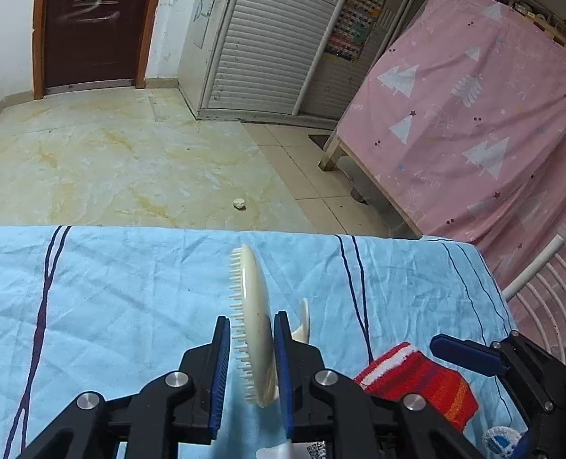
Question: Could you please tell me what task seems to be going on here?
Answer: Picking up or placing a cream bristled item

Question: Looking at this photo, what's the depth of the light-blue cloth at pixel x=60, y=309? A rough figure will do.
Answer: 12 cm from the camera.

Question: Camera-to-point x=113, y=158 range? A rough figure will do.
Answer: Close to 127 cm.

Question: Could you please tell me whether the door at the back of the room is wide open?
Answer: No, the door is closed.

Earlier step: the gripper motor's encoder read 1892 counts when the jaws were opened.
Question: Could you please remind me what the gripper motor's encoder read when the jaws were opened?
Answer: 1892 counts

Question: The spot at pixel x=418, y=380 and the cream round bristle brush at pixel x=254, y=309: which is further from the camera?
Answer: I'd go with the spot at pixel x=418, y=380.

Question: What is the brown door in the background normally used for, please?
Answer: It is normally used to enter or leave a room and to close it off.

